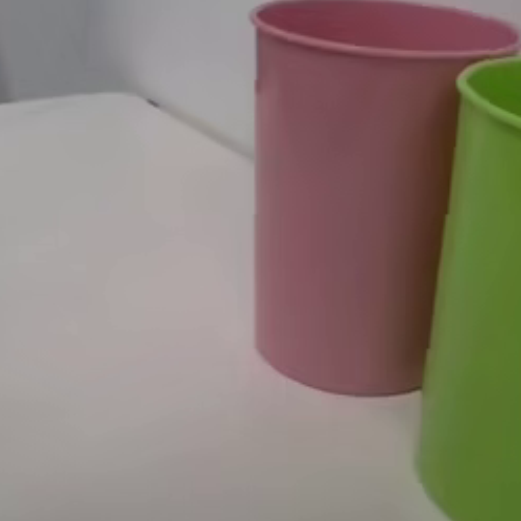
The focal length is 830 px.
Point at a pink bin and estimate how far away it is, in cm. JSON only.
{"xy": [366, 198], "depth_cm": 47.9}
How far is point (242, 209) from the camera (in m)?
0.819
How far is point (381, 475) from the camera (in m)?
0.487
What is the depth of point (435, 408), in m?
0.456
